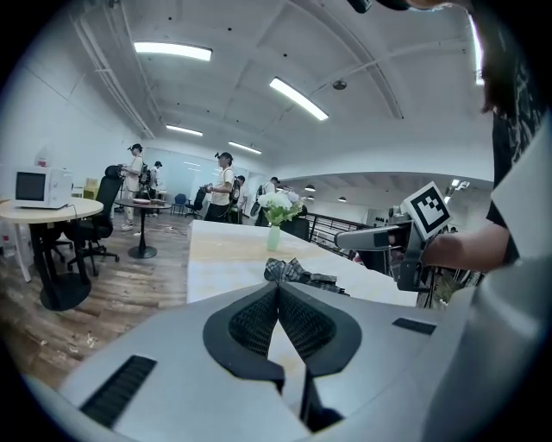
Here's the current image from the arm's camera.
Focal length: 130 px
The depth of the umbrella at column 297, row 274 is 1.1 feet.
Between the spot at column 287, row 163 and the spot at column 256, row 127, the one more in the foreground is the spot at column 256, row 127.
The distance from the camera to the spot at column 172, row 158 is 15.0 feet.
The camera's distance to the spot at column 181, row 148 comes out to 15.3 feet.
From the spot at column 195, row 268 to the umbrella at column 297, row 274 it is 1.1 feet.
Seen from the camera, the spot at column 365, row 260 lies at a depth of 0.7 feet.
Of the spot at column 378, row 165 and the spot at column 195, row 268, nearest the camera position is the spot at column 195, row 268.
